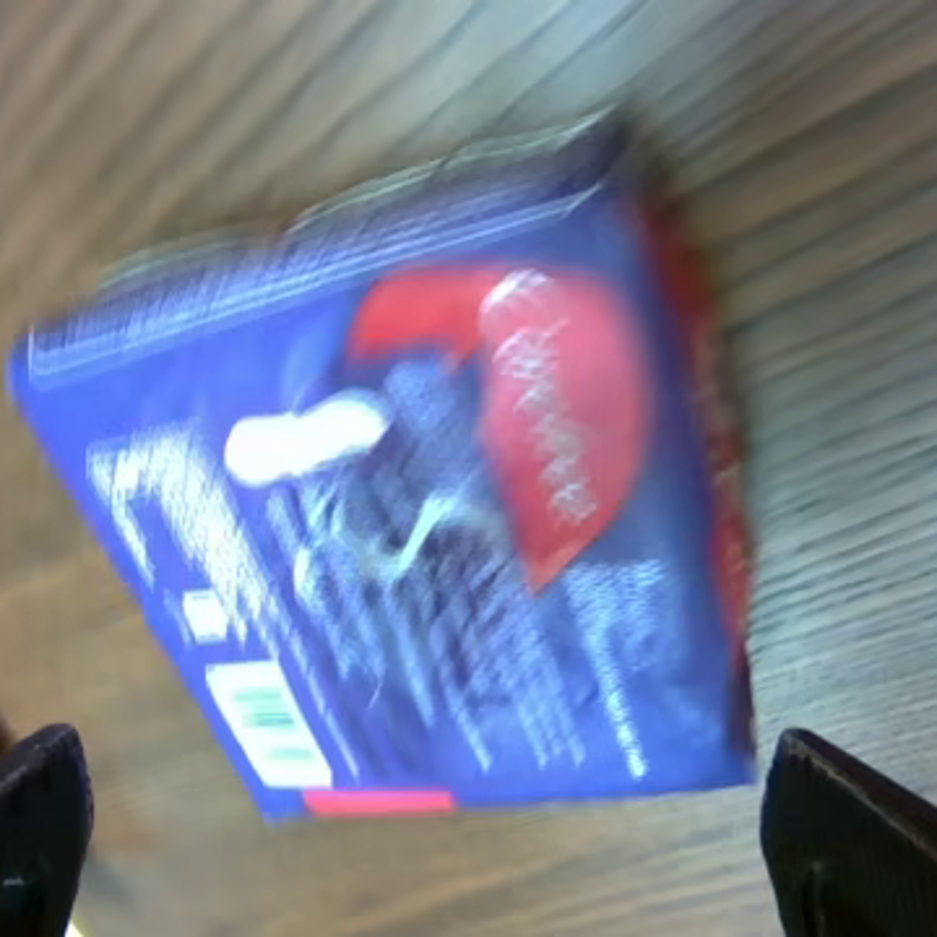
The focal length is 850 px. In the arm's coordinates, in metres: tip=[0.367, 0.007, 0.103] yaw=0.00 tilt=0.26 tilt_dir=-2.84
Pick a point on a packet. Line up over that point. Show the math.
Packet: pixel (381, 420)
Going straight down, the gripper lands at: (504, 519)
Offset right in the image ≈ -0.021 m
Offset up in the image ≈ 0.015 m
Image right, in the arm's axes = (cos(yaw), sin(yaw)) = (cos(0.00), sin(0.00)) = (1.000, 0.000)
Image up, in the arm's axes = (-sin(yaw), cos(yaw)) = (0.000, 1.000)
Move = offset right · image right + offset up · image up = -0.021 · (1.000, 0.000) + 0.015 · (0.000, 1.000) = (-0.021, 0.015) m
New position = tip + move = (0.367, 0.007) + (-0.021, 0.015) = (0.346, 0.022) m
Distance to move = √((-0.021)² + 0.015²) = 0.026 m
Lined up to begin with (within 0.02 m)? 0.026 ≥ 0.02, so no
